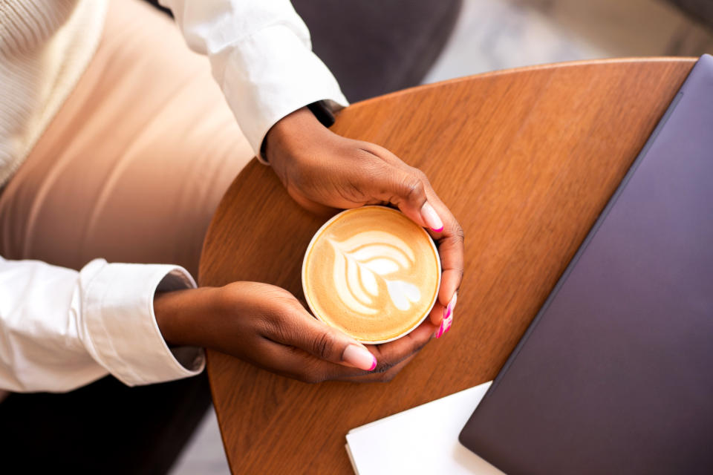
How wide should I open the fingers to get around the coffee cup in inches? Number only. 4.1
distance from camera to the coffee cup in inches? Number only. 16.8
